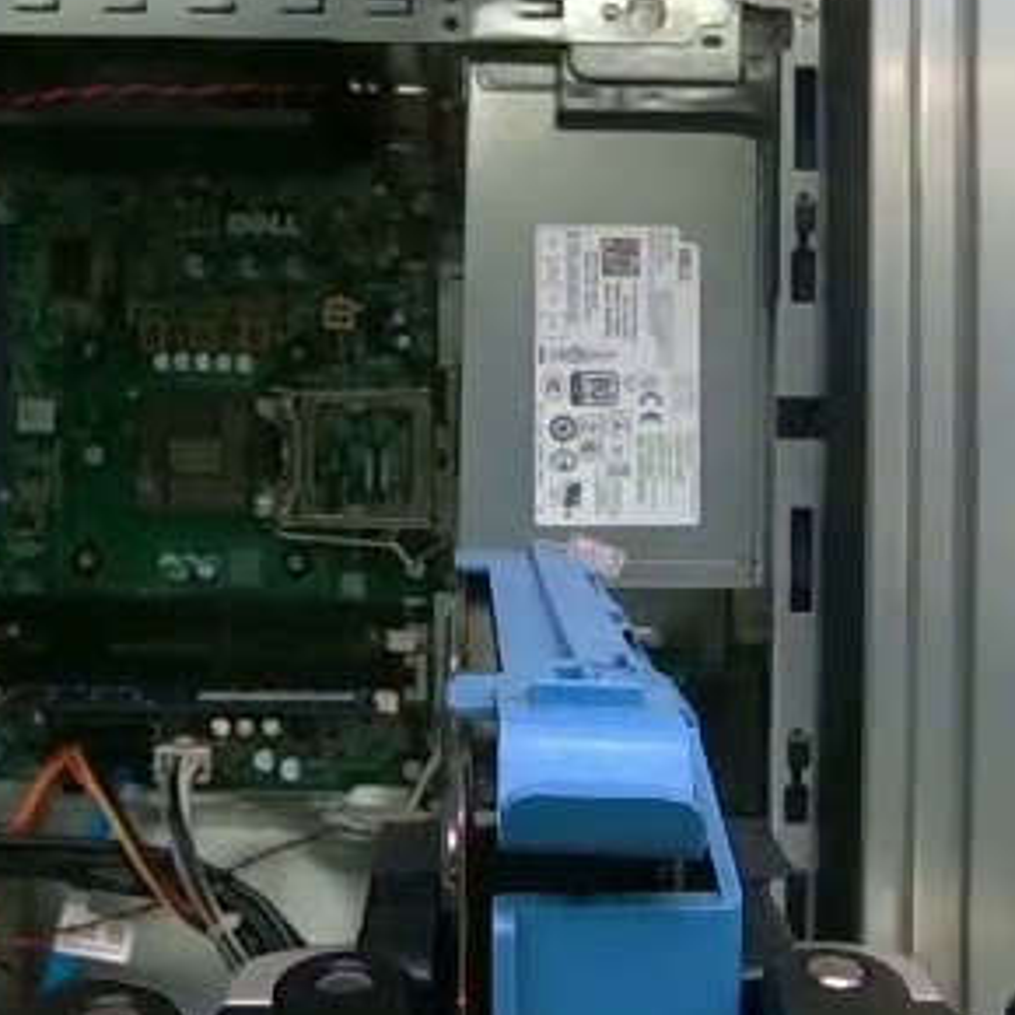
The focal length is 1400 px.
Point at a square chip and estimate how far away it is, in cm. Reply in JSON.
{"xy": [197, 442], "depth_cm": 49.7}
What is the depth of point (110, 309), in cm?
49.8
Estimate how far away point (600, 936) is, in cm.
11.8
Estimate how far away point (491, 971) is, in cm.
11.8
